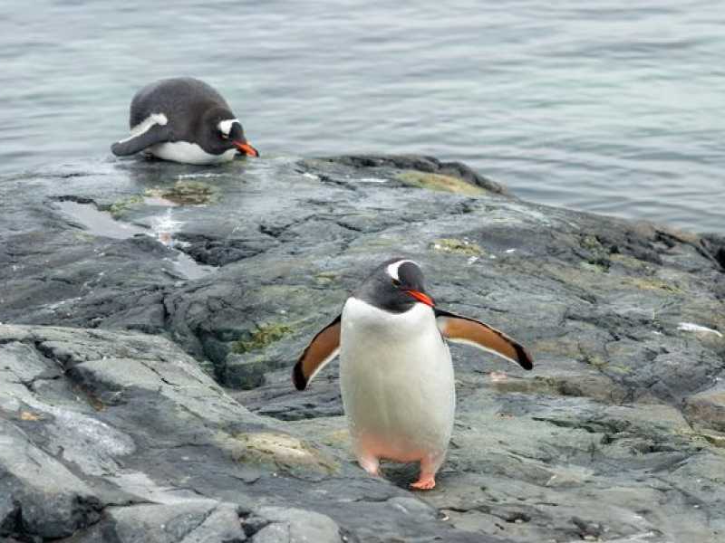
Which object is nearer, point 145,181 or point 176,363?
point 176,363

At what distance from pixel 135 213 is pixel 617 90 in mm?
19210

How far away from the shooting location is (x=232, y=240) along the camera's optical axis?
1951 centimetres

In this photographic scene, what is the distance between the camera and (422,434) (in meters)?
12.8

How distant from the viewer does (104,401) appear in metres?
11.5

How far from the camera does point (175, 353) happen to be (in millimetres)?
13645

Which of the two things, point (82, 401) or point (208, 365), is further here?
point (208, 365)

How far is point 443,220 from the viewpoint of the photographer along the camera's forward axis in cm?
2055

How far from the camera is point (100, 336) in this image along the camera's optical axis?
13464 mm

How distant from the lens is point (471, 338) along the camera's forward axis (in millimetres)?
13776

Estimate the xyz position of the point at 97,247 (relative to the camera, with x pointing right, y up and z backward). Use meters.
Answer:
(-1.71, 0.16, -19.15)

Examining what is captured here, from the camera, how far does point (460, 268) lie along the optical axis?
18.5 metres

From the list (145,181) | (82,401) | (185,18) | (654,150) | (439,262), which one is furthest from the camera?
(185,18)

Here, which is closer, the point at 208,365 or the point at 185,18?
the point at 208,365

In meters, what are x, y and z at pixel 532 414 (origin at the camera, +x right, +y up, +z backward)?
(0.84, -0.71, -14.67)

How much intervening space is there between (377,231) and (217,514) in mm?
11131

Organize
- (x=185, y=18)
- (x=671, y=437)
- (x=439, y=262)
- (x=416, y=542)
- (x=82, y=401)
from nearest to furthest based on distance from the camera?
(x=416, y=542)
(x=82, y=401)
(x=671, y=437)
(x=439, y=262)
(x=185, y=18)

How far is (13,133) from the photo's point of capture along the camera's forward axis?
121ft

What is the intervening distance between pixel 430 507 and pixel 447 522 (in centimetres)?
9

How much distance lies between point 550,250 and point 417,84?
20.0 metres

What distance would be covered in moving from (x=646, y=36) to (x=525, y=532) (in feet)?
110

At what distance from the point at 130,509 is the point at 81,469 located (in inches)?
27.9

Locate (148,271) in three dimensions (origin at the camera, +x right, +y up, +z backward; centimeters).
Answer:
(-134, 0, -1848)
